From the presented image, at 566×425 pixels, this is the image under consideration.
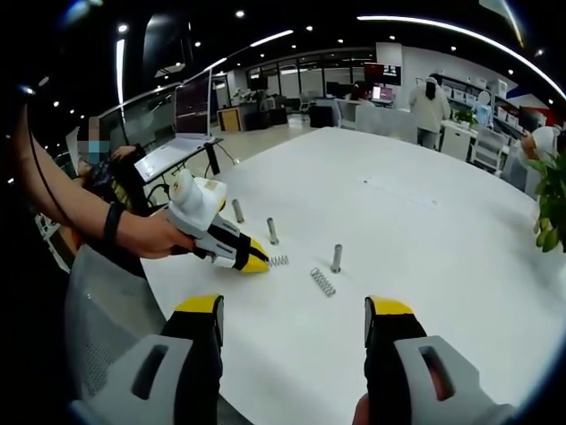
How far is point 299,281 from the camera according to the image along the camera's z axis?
0.962 ft

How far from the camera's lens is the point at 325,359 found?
186 millimetres

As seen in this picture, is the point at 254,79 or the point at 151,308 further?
the point at 254,79

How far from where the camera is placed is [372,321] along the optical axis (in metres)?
0.07

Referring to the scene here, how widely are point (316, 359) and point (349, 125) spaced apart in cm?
239.9

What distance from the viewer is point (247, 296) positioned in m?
0.28

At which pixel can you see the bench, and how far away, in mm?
[444, 230], 318 mm

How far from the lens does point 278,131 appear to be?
440.2 centimetres

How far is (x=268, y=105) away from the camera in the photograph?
4.69 meters

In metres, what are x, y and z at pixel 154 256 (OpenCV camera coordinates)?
(-0.194, 0.065, 0.232)

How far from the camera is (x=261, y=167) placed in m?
0.69

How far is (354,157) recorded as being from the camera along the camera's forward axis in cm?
68.3

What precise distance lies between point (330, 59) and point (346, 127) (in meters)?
4.25

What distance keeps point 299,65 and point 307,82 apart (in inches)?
26.64

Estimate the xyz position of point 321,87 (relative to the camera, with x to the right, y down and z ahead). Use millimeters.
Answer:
(1133, -3878, 4870)

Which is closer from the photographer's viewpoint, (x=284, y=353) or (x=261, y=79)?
(x=284, y=353)

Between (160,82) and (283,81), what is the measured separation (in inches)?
158.62

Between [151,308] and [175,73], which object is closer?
[151,308]
